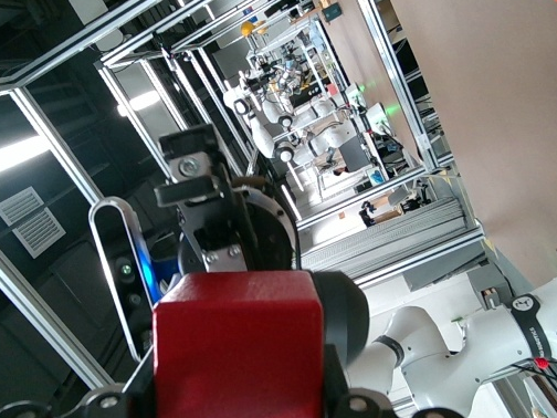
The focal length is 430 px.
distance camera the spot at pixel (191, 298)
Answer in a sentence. The camera's distance to the spot at pixel (191, 298) comes out to 131 mm.
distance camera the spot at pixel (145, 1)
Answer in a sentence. The camera's distance to the spot at pixel (145, 1) comes out to 1237 mm.
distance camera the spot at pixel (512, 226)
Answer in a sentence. The camera's distance to the spot at pixel (512, 226) comes out to 1139 mm.
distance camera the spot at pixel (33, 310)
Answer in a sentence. The camera's distance to the spot at pixel (33, 310) comes out to 1030 mm.
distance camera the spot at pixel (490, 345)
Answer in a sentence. The camera's distance to the spot at pixel (490, 345) comes out to 820 mm.
